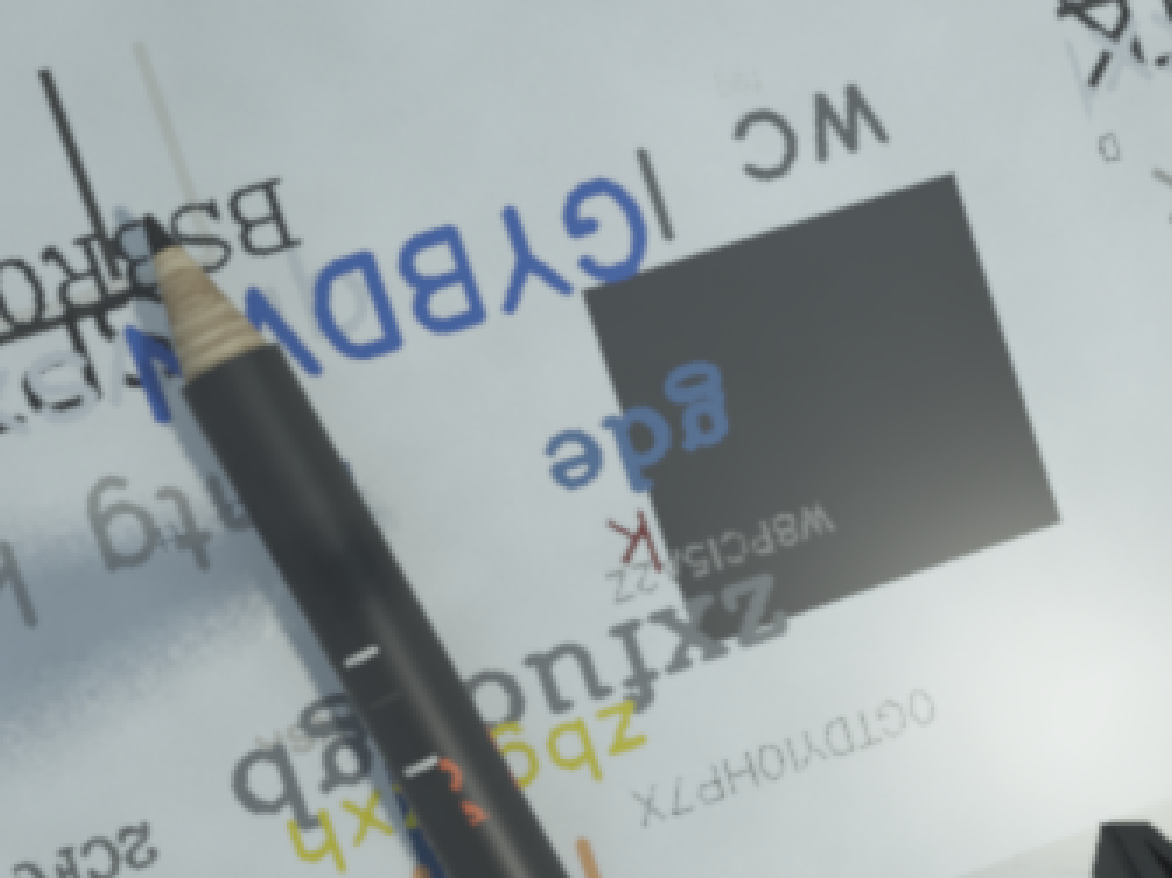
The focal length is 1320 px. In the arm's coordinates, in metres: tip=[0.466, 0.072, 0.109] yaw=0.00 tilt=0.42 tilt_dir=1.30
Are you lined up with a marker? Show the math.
Marker: pixel (383, 648)
Spot straight below the gripper: (501, 673)
Gap right in the image: about -0.018 m
Gap up in the image: about 0.007 m
Image right, in the arm's axes = (cos(yaw), sin(yaw)) = (cos(0.00), sin(0.00)) = (1.000, 0.000)
Image up, in the arm's axes = (-sin(yaw), cos(yaw)) = (0.000, 1.000)
Move = gap right * image right + gap up * image up = -0.018 * (1.000, 0.000) + 0.007 * (0.000, 1.000) = (-0.018, 0.007) m
Target = tip + move = (0.466, 0.072) + (-0.018, 0.007) = (0.448, 0.079) m
Length of the move = sqrt((-0.018)^2 + 0.007^2) = 0.019 m
Lined up (within 0.02 m)? 0.019 < 0.02, so yes
